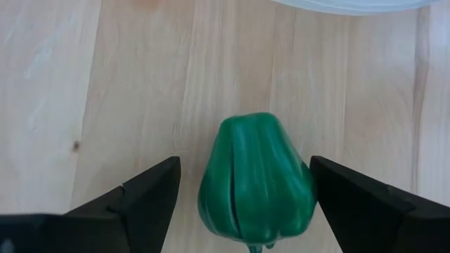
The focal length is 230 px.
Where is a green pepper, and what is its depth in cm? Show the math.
Location: (256, 195)
Edge pixels: (207, 165), (316, 200)
Apparent size = √((316 - 207)² + (200 - 165)²) = 114 px
Physical size ≈ 4.6 cm
Depth = focal length × physical size / apparent size = 230 × 4.6 / 114 = 9.3 cm
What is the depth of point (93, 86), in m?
0.113
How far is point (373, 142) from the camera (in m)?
0.135
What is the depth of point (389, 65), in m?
0.141
